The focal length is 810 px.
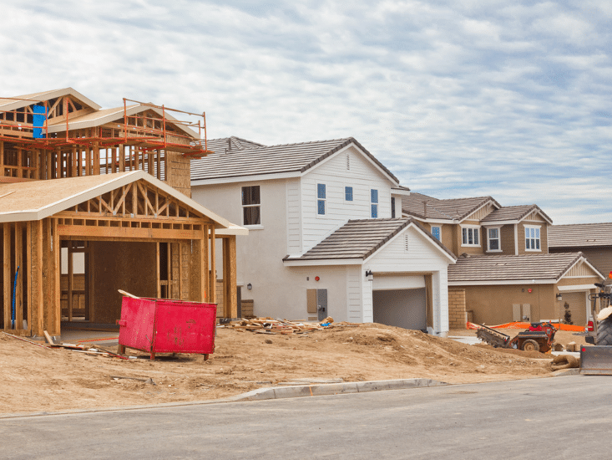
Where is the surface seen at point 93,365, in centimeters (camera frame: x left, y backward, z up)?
(436, -1653, -277)

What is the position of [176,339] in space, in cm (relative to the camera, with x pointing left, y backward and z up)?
(290, -1808, -244)

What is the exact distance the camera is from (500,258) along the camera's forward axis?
144 feet

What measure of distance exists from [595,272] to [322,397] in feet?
115

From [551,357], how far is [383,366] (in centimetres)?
768

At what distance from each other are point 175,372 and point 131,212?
641cm

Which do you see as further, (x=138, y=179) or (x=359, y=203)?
(x=359, y=203)

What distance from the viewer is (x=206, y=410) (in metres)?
12.1

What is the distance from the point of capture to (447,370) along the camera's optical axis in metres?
20.0

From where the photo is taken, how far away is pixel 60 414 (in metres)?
11.6

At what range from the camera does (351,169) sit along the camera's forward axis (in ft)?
111

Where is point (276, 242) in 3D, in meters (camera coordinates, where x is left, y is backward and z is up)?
(1.13, -31.34, -0.47)

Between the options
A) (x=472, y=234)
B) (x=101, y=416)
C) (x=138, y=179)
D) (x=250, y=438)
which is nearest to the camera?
(x=250, y=438)

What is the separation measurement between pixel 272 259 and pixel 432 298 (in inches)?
289

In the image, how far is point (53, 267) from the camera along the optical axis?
1941 cm

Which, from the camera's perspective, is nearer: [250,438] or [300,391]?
[250,438]

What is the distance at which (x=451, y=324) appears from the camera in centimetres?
4073

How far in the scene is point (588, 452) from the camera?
27.8 feet

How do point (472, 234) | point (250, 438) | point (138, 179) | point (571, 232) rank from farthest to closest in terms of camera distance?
point (571, 232), point (472, 234), point (138, 179), point (250, 438)

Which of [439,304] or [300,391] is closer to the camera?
[300,391]

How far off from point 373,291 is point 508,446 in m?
26.4

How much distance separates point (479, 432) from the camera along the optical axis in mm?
9677

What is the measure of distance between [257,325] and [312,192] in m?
7.98
